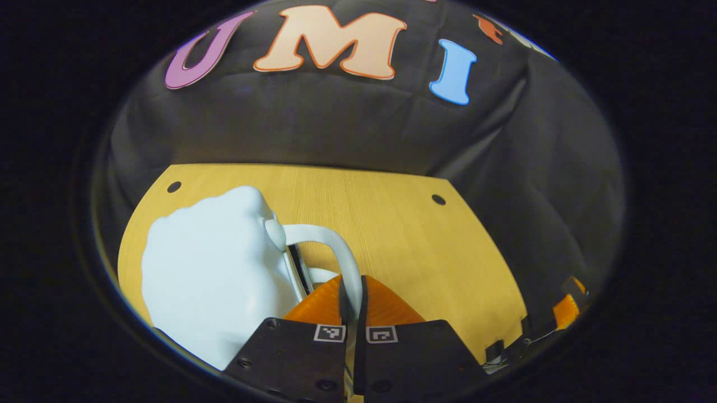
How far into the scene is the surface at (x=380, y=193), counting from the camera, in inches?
Approx. 19.7 in.
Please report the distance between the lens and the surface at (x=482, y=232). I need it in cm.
Approx. 47.5 cm.
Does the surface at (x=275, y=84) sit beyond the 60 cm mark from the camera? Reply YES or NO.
NO.
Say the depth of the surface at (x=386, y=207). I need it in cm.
Approx. 45.9 cm.
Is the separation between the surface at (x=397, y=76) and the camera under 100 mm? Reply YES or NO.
NO.
